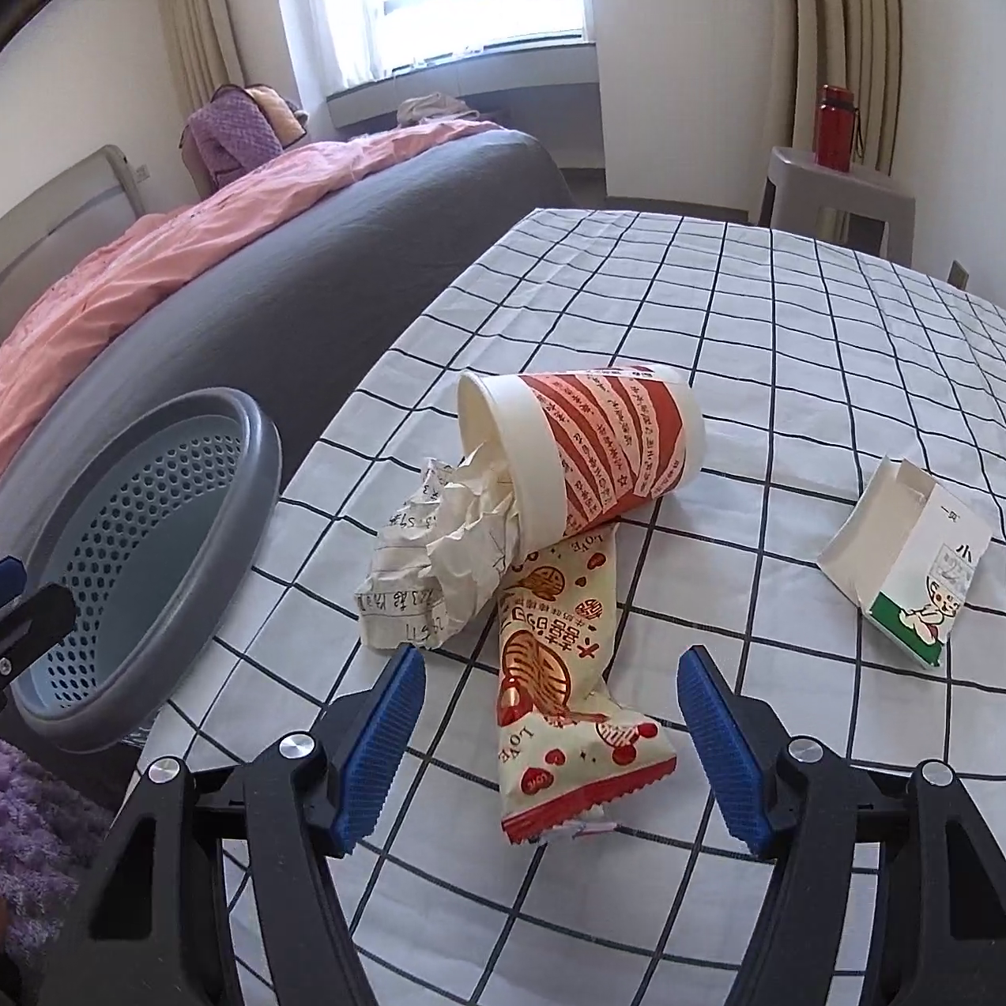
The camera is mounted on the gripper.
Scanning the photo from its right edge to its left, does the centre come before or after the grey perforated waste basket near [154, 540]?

before

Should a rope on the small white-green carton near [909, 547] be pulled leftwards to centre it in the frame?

yes

